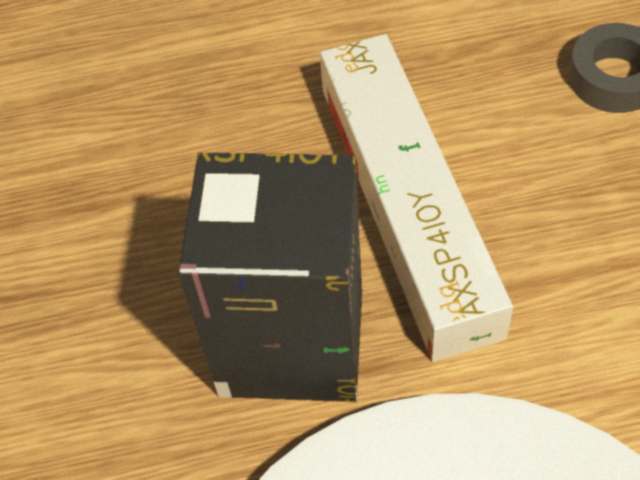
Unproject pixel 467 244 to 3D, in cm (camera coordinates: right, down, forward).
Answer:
(7.7, 0.2, 56.4)

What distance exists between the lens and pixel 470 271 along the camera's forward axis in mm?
555

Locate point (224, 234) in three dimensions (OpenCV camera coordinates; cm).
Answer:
(-4.1, -0.2, 46.8)

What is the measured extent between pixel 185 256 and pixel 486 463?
7.27 inches

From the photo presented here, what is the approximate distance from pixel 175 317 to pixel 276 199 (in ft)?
0.48

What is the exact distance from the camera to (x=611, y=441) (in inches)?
20.50

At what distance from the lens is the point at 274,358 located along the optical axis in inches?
20.57

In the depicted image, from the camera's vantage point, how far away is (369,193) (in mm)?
612

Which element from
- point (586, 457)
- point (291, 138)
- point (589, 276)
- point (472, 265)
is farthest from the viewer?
point (291, 138)

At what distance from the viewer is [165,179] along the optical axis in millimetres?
645

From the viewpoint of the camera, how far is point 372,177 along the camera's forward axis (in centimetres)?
59.1

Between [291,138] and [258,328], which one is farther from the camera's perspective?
[291,138]

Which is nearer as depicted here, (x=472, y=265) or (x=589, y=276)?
(x=472, y=265)

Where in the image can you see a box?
[415, 200]

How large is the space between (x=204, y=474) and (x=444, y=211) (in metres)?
0.19

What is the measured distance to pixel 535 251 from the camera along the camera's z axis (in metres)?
0.60

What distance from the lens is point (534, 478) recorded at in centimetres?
52.3

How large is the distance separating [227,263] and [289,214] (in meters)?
0.04
